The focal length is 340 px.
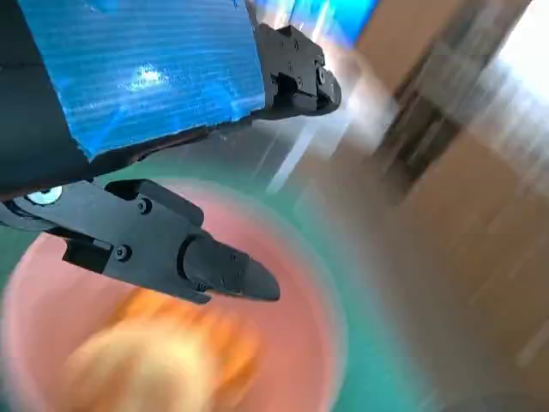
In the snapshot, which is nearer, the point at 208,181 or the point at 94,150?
the point at 94,150

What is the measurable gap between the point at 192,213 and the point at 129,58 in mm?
50

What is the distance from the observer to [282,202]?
0.540 metres

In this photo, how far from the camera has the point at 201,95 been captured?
67 millimetres

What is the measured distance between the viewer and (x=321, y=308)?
0.877 feet

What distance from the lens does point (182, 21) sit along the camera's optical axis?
62 millimetres

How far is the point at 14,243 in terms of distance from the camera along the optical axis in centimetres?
27.5

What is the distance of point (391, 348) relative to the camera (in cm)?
40.8

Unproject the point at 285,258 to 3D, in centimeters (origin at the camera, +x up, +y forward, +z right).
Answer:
(-4.4, 29.5, 1.0)

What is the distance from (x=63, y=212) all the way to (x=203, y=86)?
1.51 inches

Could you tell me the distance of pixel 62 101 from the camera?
0.051 meters

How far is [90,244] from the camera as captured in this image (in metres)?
0.077

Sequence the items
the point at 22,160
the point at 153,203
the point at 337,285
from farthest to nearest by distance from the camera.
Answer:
the point at 337,285 > the point at 153,203 > the point at 22,160

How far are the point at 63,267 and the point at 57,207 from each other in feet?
0.517

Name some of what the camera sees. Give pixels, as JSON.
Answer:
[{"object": "bowl", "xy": [317, 292]}, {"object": "bread", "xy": [163, 355]}]

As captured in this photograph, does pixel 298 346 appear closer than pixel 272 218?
Yes

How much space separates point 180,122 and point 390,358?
41.3cm

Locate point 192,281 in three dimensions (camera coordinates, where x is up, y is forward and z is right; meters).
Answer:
(-0.021, 0.095, -0.023)
